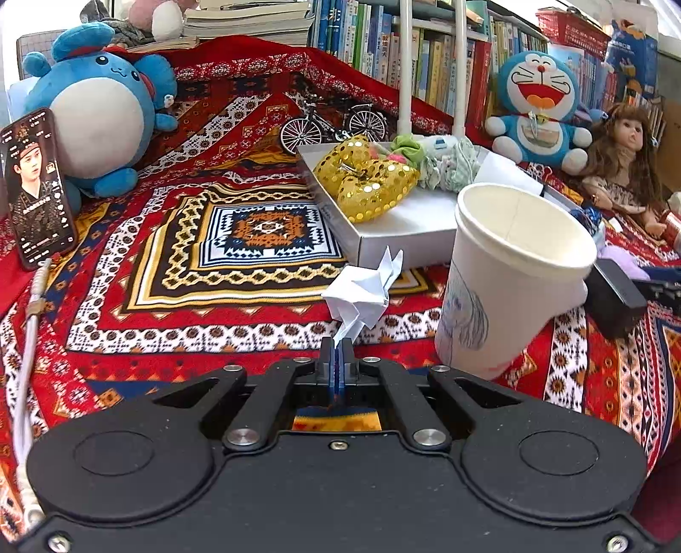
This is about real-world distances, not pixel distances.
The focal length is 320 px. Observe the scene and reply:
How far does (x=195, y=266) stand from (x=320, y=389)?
18.0 centimetres

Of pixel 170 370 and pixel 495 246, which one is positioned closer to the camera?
pixel 495 246

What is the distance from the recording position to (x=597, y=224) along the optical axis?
248 millimetres

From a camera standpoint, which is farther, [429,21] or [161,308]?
[429,21]

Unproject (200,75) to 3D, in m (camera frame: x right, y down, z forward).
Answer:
(-0.199, -0.278, 0.364)

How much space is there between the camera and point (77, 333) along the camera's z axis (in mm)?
169

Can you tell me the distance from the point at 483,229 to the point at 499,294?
0.031 metres

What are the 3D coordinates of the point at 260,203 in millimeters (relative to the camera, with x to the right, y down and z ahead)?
(-81, -67, 317)

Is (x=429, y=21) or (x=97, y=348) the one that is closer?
(x=97, y=348)

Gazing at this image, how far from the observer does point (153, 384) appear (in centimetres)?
15.2

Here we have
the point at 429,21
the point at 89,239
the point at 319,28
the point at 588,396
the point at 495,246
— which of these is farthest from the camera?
the point at 429,21

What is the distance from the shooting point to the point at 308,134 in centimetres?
45.6

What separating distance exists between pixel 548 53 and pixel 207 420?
0.933 m

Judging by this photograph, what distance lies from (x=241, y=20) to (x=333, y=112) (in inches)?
8.47

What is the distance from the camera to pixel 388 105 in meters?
0.479

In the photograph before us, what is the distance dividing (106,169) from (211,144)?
0.565ft

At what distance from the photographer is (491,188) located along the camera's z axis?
0.157 metres

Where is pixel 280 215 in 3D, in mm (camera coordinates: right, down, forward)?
(-56, -51, 300)

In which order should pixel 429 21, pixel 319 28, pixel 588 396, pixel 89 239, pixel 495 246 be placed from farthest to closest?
1. pixel 429 21
2. pixel 319 28
3. pixel 89 239
4. pixel 588 396
5. pixel 495 246

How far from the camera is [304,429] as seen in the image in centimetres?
14.2

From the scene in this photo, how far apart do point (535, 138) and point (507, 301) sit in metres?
0.522

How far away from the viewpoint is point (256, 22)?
1.145 feet

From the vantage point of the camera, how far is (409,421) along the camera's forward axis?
6.6cm
